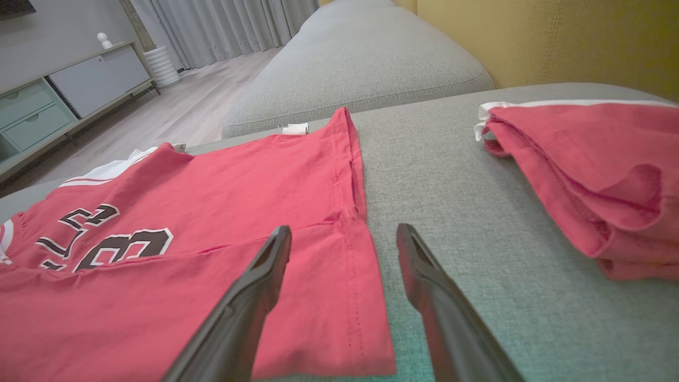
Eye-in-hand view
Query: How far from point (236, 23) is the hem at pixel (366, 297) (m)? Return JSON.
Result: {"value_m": 3.892}
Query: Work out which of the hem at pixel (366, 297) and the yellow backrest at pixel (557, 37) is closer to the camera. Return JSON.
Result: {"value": "hem"}
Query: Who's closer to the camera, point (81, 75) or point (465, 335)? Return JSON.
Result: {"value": "point (465, 335)"}
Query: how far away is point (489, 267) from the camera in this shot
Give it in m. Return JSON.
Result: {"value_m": 0.134}
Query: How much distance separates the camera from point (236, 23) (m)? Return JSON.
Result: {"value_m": 3.033}
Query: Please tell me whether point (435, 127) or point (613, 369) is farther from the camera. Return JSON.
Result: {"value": "point (435, 127)"}
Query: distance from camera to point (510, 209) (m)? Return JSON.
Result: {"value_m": 0.158}
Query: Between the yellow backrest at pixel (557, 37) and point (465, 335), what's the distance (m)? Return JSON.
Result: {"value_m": 0.501}
